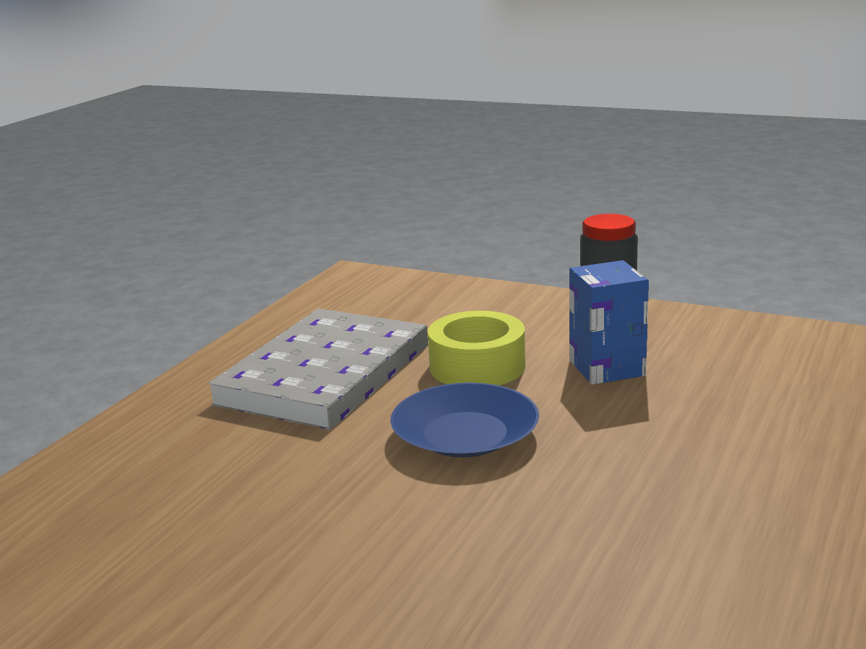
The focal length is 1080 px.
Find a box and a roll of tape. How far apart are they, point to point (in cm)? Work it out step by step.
Box: pixel (608, 321), depth ≈ 117.8 cm
Roll of tape: pixel (476, 357), depth ≈ 119.5 cm
Gap across the image ≈ 14.9 cm
Depth gap = 119.5 − 117.8 = 1.7 cm
Distance = √(gap across the image² + depth gap²) = √(14.9² + 1.7²) = 15.0 cm
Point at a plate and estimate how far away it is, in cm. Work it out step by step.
Position in the image: (465, 418)
Edge pixels: (390, 420), (538, 420)
Size in the image = 538 − 390 = 148 px
Physical size ≈ 15.0 cm
Depth = focal length × physical size ÷ size in the image = 1080 × 15.0 ÷ 148 = 109.5 cm
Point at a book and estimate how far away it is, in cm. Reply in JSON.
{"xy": [320, 368], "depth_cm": 121.5}
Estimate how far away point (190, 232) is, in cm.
416.8
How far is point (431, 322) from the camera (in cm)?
138.9
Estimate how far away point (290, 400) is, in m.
1.15
